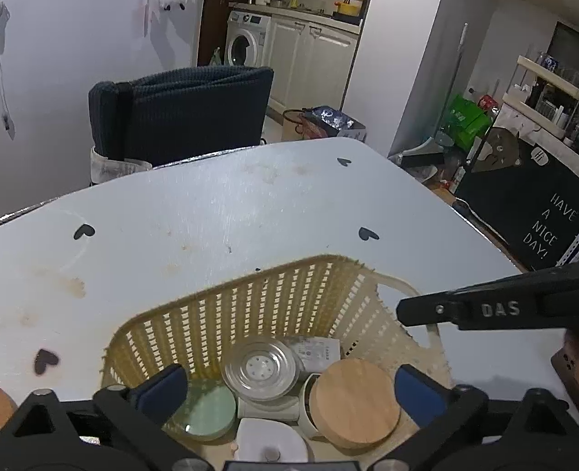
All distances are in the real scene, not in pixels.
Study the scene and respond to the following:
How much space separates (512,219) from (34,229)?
1.674m

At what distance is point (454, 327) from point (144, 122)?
592 mm

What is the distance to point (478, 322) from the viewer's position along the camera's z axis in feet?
0.449

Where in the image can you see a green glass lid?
(202, 412)

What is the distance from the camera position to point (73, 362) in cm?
23.9

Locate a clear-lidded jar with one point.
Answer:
(262,369)

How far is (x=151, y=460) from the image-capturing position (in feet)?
0.180

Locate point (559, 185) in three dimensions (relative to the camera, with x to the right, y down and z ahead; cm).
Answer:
(113.0, -26.6, 110.3)

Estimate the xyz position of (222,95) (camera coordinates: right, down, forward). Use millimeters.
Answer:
(-131, -281, 630)

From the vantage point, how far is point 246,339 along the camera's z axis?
251 mm

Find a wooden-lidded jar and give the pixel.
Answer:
(353, 407)

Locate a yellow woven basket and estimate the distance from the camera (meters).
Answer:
(273, 302), 0.246 meters

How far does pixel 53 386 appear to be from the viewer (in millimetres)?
217

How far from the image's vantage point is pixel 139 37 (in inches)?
31.76

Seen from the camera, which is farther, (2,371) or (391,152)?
(391,152)

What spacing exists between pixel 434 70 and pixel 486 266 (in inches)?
57.52

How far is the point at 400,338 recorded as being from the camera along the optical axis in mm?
227

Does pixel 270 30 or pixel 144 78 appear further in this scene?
pixel 270 30

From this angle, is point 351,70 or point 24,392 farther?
point 351,70

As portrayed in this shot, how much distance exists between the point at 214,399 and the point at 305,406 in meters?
0.068

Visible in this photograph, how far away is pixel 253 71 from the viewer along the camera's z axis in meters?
0.654
